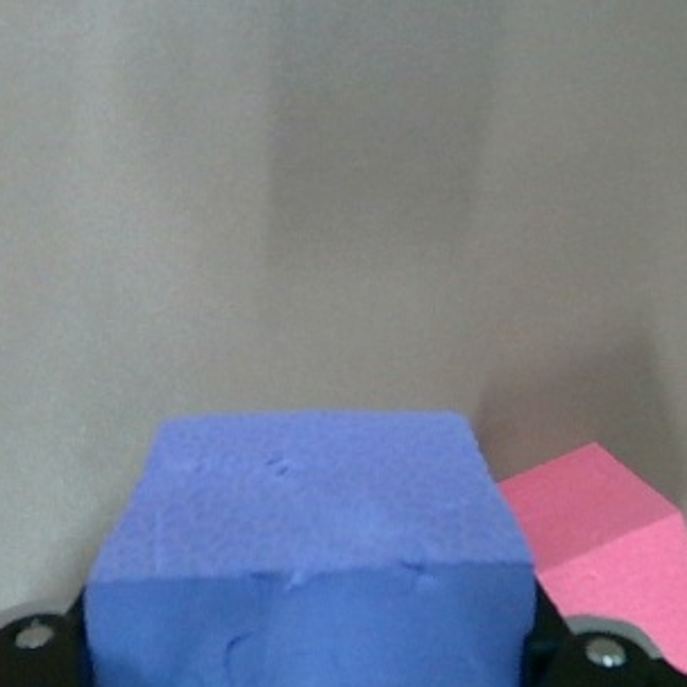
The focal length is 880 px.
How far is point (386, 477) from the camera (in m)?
0.134
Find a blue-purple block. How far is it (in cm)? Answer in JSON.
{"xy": [311, 586], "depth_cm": 10.9}
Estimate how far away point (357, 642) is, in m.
0.110
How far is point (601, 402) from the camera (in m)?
0.302
